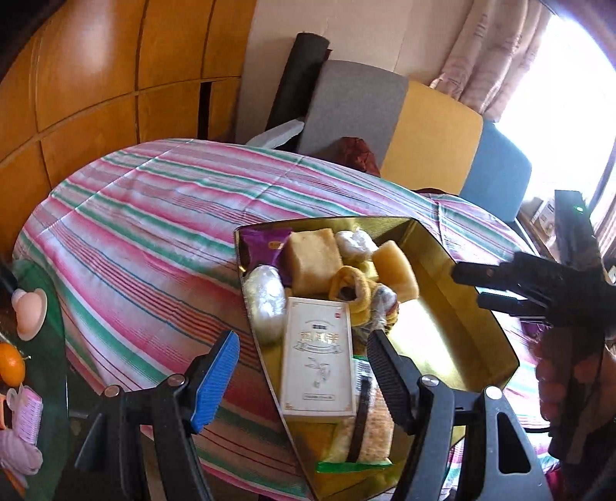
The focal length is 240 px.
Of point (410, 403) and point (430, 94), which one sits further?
point (430, 94)

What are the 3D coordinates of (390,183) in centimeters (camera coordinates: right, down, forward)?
(21.0, -20.5, 51.5)

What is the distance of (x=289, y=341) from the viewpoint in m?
0.17

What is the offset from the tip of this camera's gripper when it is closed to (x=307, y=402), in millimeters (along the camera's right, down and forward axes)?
(3, 55, 11)

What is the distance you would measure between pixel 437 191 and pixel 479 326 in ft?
1.58

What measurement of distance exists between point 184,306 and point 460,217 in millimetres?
604

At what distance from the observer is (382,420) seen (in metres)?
0.16

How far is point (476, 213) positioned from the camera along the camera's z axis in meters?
0.51

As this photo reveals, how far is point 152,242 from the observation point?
282mm

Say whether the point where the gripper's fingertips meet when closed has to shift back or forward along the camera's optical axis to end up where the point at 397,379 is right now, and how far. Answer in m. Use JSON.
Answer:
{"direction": "back", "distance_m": 0.053}

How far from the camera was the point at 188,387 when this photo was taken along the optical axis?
70 mm

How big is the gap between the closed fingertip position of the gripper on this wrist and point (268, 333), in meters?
0.08

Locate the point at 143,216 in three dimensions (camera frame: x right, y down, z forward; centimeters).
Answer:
(-25.8, -8.6, 31.3)

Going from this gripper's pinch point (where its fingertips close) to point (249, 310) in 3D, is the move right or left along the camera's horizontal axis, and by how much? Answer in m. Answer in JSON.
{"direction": "left", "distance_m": 0.046}

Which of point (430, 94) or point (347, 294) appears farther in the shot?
point (430, 94)

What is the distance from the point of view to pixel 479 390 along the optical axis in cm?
21.0

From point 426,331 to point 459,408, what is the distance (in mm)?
228

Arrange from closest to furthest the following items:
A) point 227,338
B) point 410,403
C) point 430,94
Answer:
1. point 410,403
2. point 227,338
3. point 430,94

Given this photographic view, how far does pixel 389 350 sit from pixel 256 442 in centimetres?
14.7

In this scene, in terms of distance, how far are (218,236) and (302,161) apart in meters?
0.31

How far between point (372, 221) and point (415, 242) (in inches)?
3.58

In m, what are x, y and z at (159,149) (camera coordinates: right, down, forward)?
(-0.387, -0.321, 0.493)

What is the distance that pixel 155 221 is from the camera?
0.31 metres

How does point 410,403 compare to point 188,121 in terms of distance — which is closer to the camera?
point 410,403

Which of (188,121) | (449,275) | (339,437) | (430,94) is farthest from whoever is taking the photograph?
(188,121)

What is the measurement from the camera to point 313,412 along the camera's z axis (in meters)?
0.14

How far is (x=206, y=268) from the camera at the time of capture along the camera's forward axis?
27.2 centimetres
